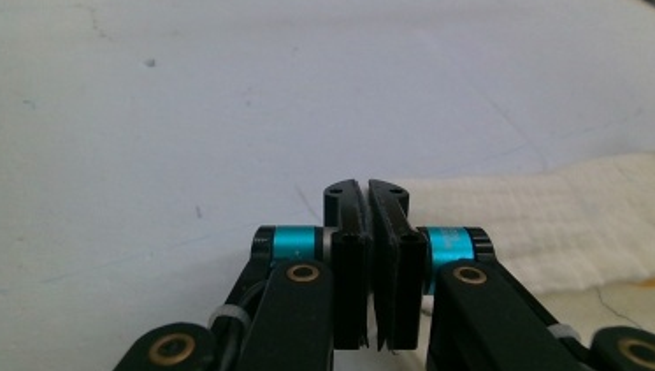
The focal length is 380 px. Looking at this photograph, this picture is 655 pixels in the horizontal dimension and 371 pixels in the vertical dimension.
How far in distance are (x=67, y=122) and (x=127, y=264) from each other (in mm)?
80

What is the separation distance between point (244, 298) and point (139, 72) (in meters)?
0.17

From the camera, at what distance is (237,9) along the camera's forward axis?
10.16 inches

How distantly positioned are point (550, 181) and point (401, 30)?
6.06 inches

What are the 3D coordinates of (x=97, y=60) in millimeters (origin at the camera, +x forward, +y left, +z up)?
(198, 120, 65)

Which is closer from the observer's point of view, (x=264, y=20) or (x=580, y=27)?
(x=264, y=20)

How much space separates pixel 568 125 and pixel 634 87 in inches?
4.24

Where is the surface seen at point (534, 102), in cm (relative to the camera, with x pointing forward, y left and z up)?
(25.4, -13.7, 5.5)

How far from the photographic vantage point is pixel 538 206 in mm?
183

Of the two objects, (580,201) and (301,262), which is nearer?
(301,262)

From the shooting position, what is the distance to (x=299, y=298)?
6.4 centimetres

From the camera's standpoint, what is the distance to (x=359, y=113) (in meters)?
0.21

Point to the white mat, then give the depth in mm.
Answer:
(547,227), 175 mm

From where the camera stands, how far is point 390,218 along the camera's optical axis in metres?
0.09

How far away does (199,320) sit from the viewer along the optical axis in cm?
12.5

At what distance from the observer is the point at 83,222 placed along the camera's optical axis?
0.14 metres

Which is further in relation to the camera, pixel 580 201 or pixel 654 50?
pixel 654 50

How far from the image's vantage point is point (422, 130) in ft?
0.70
